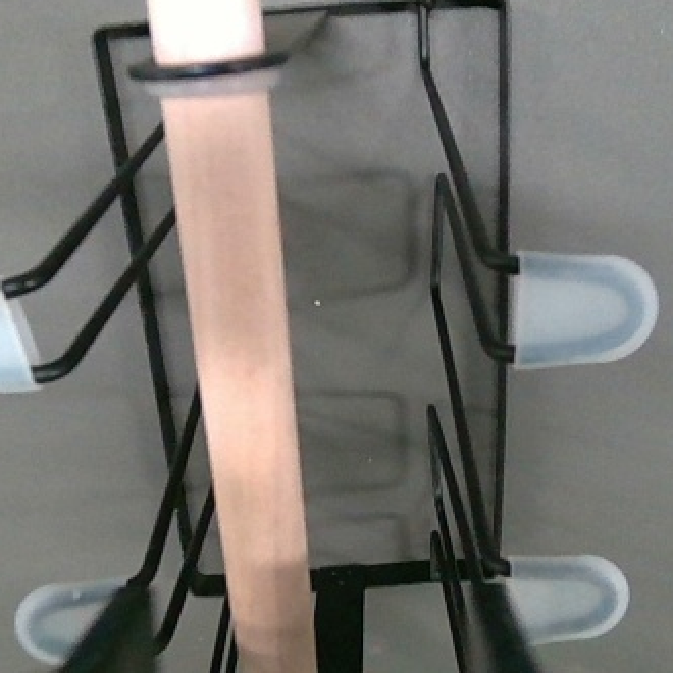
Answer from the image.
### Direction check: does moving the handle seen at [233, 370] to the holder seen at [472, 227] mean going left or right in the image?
right

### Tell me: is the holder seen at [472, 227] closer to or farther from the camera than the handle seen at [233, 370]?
farther

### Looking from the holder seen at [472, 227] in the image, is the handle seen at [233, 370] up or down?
down

